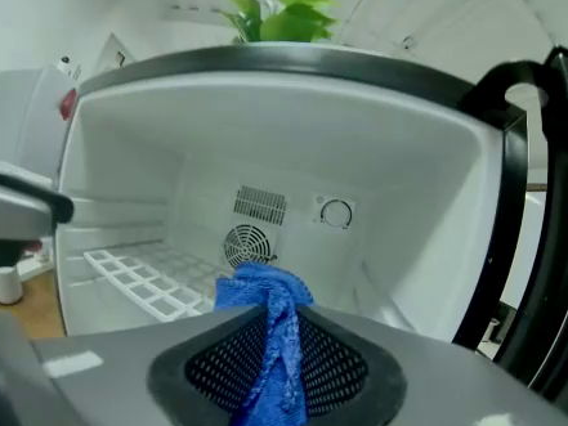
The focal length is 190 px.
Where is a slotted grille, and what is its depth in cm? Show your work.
Location: (263, 205)
Edge pixels: (236, 199), (285, 211)
Size in the image = sqrt((285 - 236)^2 + (211 - 199)^2) = 50 px
Actual size ≈ 8.6 cm
Distance = focal length * actual size / size in the image = 190 * 8.6 / 50 = 32.7 cm
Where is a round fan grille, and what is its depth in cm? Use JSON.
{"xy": [246, 242], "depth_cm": 30.5}
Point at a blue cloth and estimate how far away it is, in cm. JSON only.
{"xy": [251, 286], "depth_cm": 12.1}
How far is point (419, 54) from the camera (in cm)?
142.3
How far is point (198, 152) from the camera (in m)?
0.326
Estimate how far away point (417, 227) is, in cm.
12.0
